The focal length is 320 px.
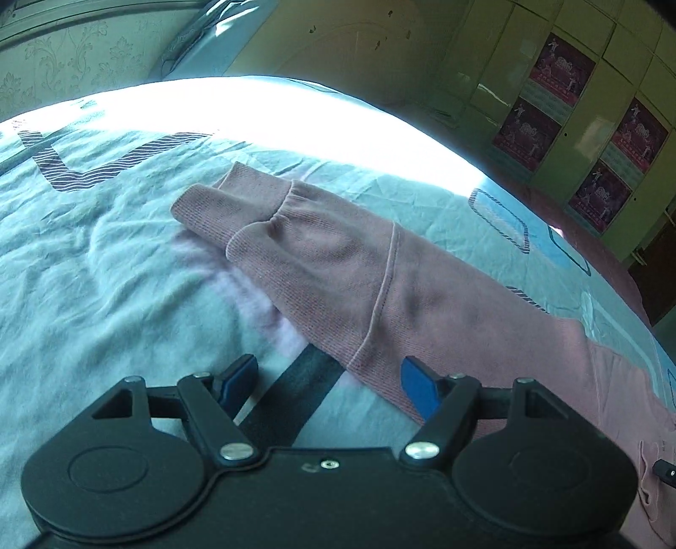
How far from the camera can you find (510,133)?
189.1 cm

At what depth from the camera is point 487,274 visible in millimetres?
294

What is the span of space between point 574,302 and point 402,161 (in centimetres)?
30.5

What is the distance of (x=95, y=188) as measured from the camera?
18.9cm

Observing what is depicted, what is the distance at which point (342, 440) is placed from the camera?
146 mm

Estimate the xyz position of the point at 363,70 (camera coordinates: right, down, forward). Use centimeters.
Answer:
(13.1, -89.9, 107.8)

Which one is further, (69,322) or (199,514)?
(69,322)

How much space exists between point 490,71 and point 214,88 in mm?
2300

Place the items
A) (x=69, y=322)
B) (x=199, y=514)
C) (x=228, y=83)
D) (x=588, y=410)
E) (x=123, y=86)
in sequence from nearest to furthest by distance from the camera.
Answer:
(x=199, y=514) < (x=69, y=322) < (x=588, y=410) < (x=228, y=83) < (x=123, y=86)

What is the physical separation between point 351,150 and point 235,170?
0.555 ft

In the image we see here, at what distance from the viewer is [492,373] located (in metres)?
0.206

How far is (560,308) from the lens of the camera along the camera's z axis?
0.308 m

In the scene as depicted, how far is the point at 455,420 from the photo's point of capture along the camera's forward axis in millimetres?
71

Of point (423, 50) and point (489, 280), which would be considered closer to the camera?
point (489, 280)

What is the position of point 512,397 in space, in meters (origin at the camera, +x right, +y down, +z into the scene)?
(0.055, 0.033, 0.080)

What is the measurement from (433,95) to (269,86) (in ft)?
7.219

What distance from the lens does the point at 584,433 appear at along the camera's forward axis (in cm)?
5.3

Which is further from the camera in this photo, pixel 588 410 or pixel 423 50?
pixel 423 50

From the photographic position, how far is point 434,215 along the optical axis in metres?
0.330

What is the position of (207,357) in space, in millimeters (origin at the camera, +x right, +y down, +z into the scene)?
(-63, 35, 148)

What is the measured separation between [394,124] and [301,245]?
409 mm

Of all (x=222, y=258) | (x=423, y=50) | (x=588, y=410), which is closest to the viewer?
(x=222, y=258)

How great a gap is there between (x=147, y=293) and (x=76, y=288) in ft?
0.164
